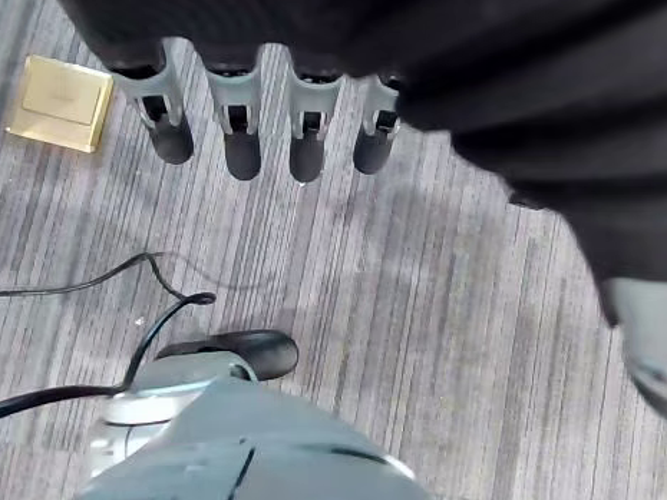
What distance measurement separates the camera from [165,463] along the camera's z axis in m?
0.148

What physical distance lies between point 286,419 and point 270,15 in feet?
0.518

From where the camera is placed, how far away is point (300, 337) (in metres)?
0.591

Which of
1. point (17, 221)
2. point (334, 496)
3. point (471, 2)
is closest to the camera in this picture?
point (471, 2)

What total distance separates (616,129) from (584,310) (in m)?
0.689

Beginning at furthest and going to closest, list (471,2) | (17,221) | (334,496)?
(17,221) → (334,496) → (471,2)

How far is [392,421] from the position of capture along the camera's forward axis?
2.001ft

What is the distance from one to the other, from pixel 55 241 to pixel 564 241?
0.691 metres

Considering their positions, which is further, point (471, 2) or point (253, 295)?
point (253, 295)

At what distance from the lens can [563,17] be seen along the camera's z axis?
65 millimetres

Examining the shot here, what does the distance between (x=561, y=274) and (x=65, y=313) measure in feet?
2.217

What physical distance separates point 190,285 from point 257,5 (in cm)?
53.1

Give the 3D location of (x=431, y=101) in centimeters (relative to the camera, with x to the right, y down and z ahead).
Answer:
(1.8, -2.7, 8.5)

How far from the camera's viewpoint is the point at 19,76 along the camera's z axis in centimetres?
53.0

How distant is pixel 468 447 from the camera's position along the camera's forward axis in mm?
629

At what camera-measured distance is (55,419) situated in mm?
544

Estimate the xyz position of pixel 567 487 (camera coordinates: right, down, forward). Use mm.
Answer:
(325, 335, 654)

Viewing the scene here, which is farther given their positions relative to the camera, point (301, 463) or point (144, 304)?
point (144, 304)

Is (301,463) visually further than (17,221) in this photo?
No

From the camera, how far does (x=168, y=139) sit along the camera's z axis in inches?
6.14

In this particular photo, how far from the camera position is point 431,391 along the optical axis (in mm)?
624

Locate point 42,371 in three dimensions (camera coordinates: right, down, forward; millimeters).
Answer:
(-360, 151, 526)

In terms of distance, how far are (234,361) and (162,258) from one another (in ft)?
0.886
